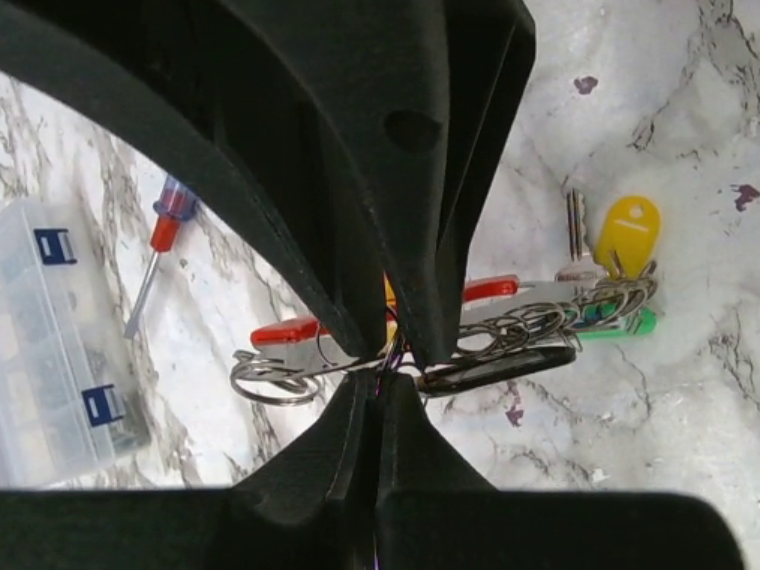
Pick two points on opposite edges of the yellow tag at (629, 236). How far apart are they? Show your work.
Real size ≈ 2.3 cm
Endpoints: (602, 227), (654, 246)
Size in pixels = √((654 − 602)² + (246 − 227)²) = 55 px
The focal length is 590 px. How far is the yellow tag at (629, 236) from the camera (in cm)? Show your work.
Depth = focal length × real size ÷ size in pixels = 590 × 2.3 ÷ 55 = 24.7 cm
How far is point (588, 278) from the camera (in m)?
0.256
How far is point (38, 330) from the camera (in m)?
0.423
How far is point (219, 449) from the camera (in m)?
0.399
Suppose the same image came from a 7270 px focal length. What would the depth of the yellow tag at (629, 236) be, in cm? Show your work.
Depth = focal length × real size ÷ size in pixels = 7270 × 2.3 ÷ 55 = 304.0 cm
